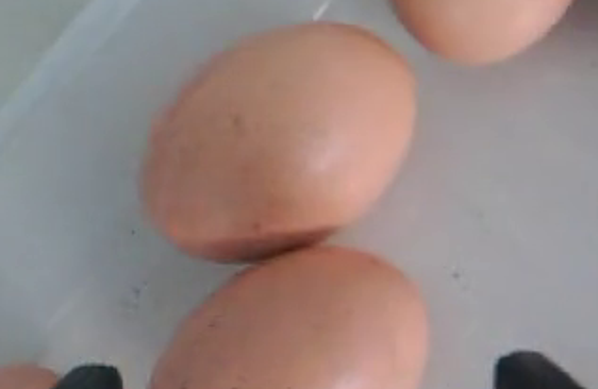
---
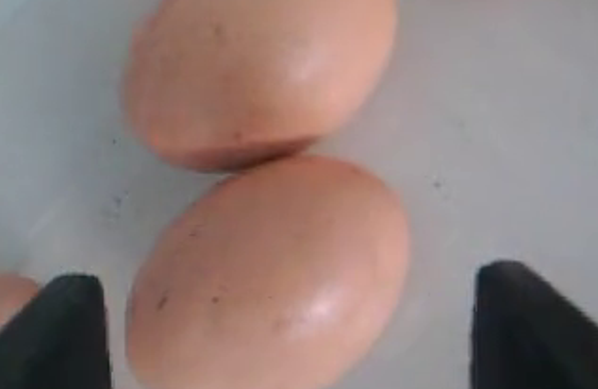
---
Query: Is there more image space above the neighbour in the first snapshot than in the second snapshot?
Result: Yes
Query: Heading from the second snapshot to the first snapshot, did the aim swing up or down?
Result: Up
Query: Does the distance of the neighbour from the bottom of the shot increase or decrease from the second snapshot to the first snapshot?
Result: Decrease
